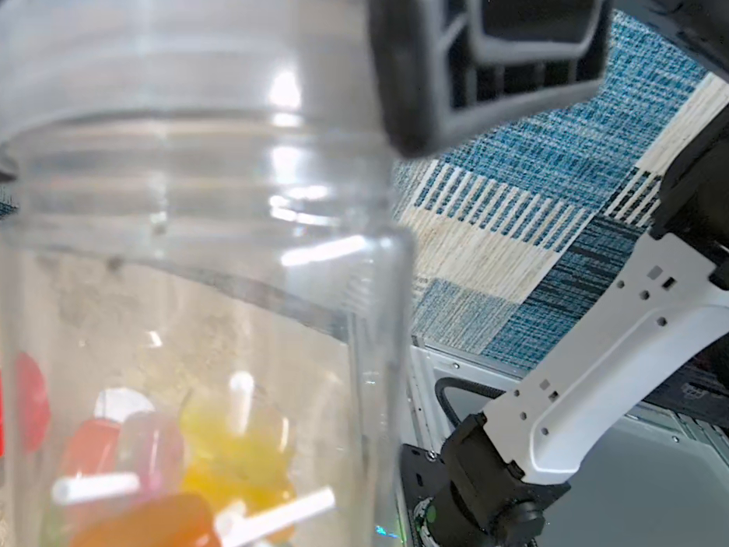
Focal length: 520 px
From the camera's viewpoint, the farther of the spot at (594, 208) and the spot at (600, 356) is the spot at (594, 208).
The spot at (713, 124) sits four hundred five millimetres from the camera.
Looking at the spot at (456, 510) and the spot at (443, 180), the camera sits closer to the spot at (456, 510).
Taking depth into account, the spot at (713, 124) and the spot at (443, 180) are three hundred fourteen millimetres apart.
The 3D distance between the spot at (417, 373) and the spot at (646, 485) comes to three hundred one millimetres.
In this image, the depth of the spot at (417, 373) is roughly seven hundred forty-nine millimetres.
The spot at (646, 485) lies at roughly seven hundred eighty-nine millimetres from the camera.
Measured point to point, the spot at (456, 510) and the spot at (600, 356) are one hundred eighty-two millimetres apart.
